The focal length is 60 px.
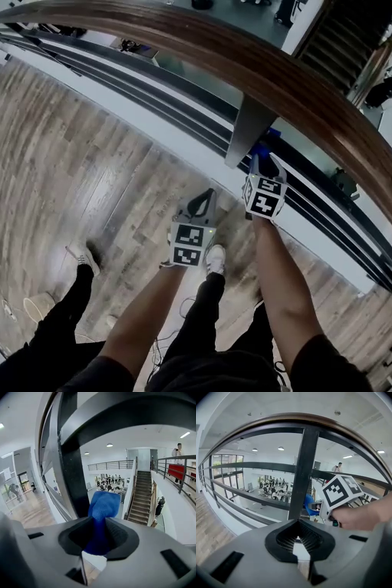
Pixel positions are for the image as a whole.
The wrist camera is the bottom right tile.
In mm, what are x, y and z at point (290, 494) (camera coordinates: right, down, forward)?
(-398, 473, 5679)

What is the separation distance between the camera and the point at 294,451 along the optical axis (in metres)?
5.524

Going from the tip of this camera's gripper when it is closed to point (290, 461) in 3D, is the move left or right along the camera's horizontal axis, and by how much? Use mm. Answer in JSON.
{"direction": "left", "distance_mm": 454}

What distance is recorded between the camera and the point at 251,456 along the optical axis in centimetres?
569.0

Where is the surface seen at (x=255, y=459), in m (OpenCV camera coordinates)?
(-5.064, -3.968, 6.246)

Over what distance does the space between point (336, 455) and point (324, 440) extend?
242.6 centimetres

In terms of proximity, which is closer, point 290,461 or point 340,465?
point 340,465

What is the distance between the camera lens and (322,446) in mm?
4485

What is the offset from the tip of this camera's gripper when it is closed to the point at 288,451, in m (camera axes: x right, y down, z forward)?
(-0.652, -4.236, 5.434)

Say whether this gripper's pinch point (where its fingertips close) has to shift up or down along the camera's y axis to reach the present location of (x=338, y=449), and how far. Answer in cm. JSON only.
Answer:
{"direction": "up", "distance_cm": 379.2}

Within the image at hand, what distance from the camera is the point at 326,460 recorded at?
16.985ft

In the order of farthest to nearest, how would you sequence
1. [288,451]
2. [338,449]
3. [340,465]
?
1. [288,451]
2. [338,449]
3. [340,465]

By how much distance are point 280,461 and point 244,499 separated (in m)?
5.705

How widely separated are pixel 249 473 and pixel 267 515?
5.970 m

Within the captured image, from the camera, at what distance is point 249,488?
6.845m

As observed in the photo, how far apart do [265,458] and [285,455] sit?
255.5 centimetres

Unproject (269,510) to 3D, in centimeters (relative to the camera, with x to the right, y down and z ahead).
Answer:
(-209.9, 175.9, 456.5)

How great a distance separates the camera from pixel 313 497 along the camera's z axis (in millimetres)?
4277

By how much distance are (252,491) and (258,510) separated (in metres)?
4.228

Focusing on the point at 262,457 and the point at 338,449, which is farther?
the point at 262,457

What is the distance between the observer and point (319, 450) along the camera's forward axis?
4.884 m

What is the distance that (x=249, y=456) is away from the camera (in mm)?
5528

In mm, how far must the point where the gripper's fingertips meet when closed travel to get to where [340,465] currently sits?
3674

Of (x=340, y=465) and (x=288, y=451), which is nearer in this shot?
(x=340, y=465)

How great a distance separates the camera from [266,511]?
172.06 inches

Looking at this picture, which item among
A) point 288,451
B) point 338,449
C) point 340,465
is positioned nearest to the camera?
point 340,465

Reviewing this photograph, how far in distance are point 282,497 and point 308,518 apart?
351.6cm
